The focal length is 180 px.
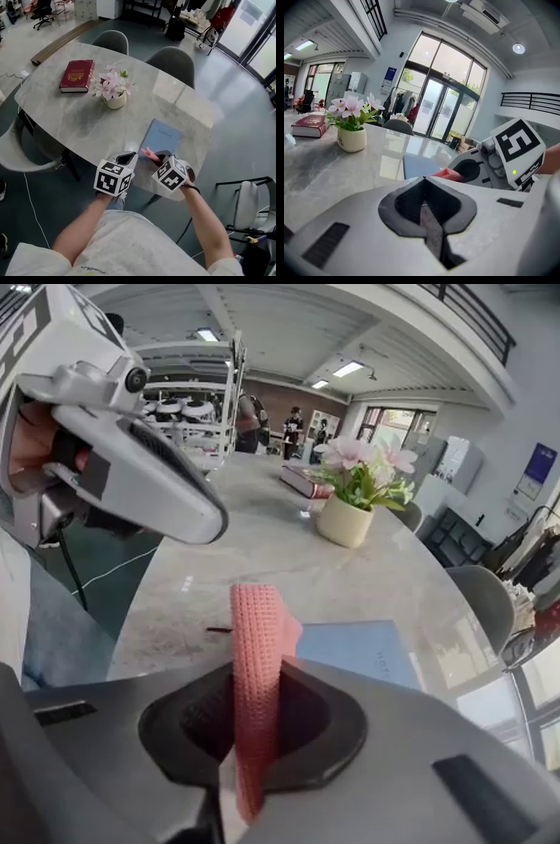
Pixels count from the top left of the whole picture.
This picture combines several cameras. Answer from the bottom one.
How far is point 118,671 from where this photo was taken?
0.110 metres

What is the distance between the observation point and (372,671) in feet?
0.571

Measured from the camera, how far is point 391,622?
0.769 feet

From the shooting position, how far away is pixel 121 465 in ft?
0.181

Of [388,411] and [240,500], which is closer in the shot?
[240,500]

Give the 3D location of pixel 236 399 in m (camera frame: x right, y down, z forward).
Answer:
(-0.430, -1.820, 1.576)

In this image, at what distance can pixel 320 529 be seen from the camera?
1.195 feet

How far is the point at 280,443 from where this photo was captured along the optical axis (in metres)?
4.137

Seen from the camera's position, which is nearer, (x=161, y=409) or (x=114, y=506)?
(x=114, y=506)

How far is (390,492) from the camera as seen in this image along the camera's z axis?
272 millimetres

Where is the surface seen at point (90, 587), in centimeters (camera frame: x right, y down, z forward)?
(-121.6, 15.8, 82.0)

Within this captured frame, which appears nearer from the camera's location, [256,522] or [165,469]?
[165,469]

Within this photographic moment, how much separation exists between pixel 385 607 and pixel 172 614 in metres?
0.292

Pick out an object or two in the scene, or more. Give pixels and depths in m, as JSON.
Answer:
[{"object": "folded pink cloth", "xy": [259, 667], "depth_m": 0.071}]

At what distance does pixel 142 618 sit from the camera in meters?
0.151

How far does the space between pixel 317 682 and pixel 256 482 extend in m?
0.532

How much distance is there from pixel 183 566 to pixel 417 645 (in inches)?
13.54

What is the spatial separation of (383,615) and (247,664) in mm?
245
